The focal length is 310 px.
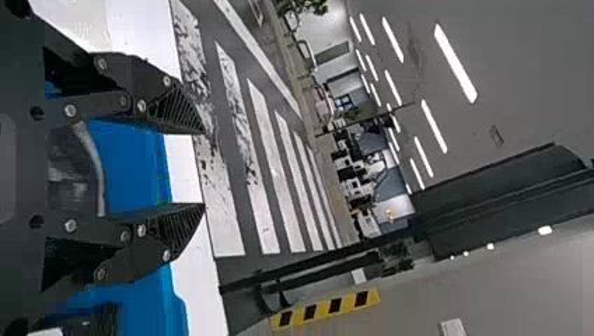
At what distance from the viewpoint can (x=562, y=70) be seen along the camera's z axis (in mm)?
2468

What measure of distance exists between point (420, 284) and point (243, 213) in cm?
136.7

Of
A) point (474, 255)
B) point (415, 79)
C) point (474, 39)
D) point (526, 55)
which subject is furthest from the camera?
point (415, 79)

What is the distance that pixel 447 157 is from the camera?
6208 mm

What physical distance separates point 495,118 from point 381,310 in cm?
302.7

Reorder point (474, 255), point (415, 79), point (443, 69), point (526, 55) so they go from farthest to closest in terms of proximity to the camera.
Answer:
point (415, 79), point (443, 69), point (526, 55), point (474, 255)

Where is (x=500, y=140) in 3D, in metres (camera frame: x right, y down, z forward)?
(2.527, -0.330, 3.835)

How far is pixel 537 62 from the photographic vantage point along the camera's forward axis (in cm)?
272.6

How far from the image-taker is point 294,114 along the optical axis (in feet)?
20.828

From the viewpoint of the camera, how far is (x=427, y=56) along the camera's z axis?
206.58 inches

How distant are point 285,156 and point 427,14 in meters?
3.109

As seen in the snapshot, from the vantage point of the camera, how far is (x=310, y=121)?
23.557ft

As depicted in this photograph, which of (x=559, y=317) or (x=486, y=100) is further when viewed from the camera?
(x=486, y=100)

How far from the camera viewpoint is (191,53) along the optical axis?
2496mm

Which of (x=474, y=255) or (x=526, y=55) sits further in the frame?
(x=526, y=55)

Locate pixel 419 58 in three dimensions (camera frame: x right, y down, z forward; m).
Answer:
(2.207, -2.038, 5.677)

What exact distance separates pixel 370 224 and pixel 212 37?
748.7 centimetres

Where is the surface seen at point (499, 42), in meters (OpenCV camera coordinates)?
(2.075, -1.304, 3.167)

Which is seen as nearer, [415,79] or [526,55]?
[526,55]

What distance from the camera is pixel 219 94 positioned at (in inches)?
108.57

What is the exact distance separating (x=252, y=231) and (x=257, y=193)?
451mm

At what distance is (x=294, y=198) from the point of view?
3969mm

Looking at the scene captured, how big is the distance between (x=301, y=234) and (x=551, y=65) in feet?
9.745
